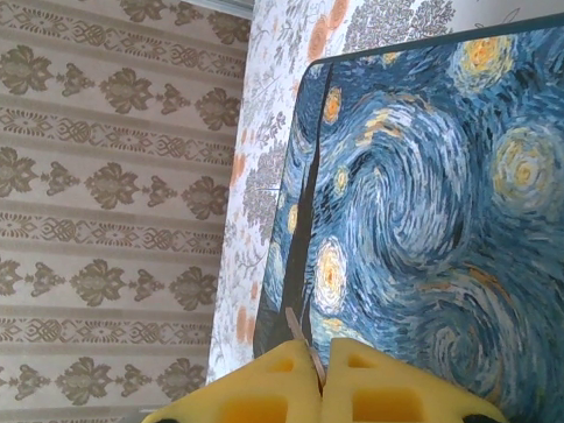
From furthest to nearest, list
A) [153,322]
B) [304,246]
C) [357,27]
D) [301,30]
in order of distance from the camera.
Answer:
[153,322] > [301,30] > [357,27] > [304,246]

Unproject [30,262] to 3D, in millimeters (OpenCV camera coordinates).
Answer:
(-347, 70, 655)

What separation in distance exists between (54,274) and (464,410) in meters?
0.69

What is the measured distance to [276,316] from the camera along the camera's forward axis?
0.17 meters

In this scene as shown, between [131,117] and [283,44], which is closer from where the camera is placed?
[283,44]

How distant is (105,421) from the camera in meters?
0.69

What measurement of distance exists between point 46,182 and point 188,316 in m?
0.28

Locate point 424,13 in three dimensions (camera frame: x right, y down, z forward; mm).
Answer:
(76, -106, 234)

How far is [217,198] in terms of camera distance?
2.396 ft

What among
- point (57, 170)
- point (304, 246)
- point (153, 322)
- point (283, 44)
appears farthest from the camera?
point (153, 322)

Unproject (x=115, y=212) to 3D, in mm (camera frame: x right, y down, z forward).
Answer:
(-243, 1, 687)

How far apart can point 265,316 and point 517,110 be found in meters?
0.14

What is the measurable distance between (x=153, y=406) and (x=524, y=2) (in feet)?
2.37

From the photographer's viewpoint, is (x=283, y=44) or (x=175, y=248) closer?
(x=283, y=44)

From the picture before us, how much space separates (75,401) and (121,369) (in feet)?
0.24

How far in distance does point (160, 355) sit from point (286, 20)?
51.8 centimetres

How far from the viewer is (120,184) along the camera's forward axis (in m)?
0.69

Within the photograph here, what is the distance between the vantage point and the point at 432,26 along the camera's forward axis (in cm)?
22.5

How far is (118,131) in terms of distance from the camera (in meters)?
0.68

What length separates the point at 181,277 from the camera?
0.72m

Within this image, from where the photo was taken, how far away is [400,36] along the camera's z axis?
0.835 ft

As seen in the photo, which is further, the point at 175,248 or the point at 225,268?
the point at 175,248

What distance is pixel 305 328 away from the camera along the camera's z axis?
5.70 inches
